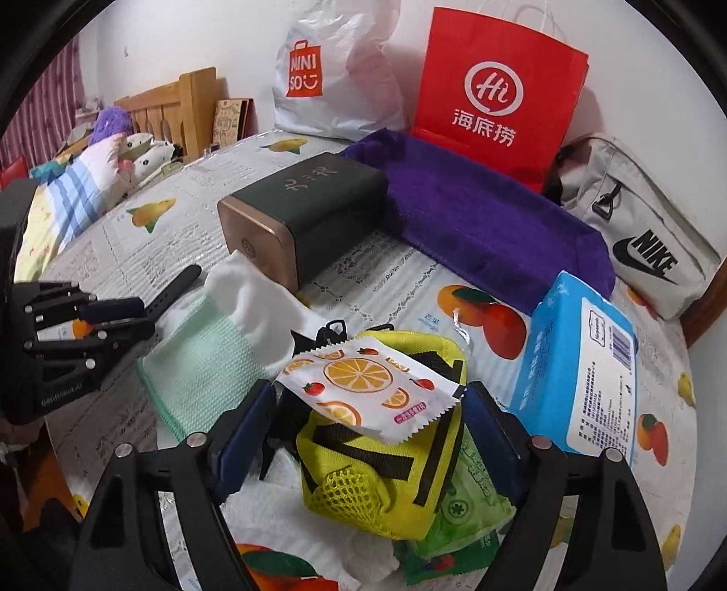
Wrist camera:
Input: What depth would a depth sensor at the camera report for the wet-wipe sachet located at (364, 387)? Roughly is fine. Spell it out.
Output: Eleven centimetres
Input: What's the distance from my viewpoint to the mint cloth located at (200, 364)? Roughly is fine. Spell it out.
Output: Eleven centimetres
Input: Distance from camera to the blue tissue pack located at (582, 364): does it exceed 5 centimetres? (Y/N)
Output: Y
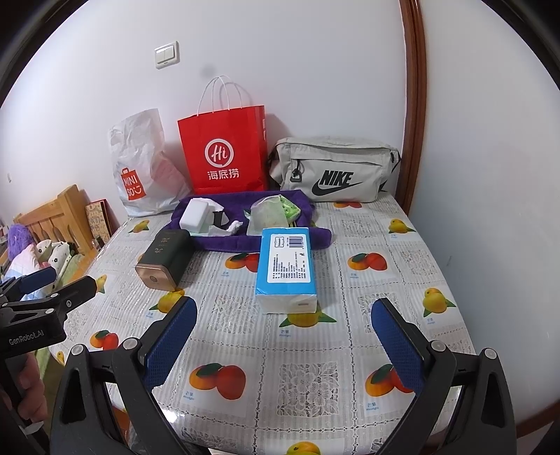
Input: What depth would a depth sensor at the camera report for the spot at pixel (224, 165)? Roughly is fine. Spell it out.
Output: Fifty-six centimetres
Input: What's the distance from my viewpoint to the grey Nike bag located at (335, 171)? Roughly is fine. Spell it out.
Output: Fifty-five centimetres
Input: Distance from camera to the spot at pixel (258, 340): does it exceed 20 centimetres? (Y/N)
Output: Y
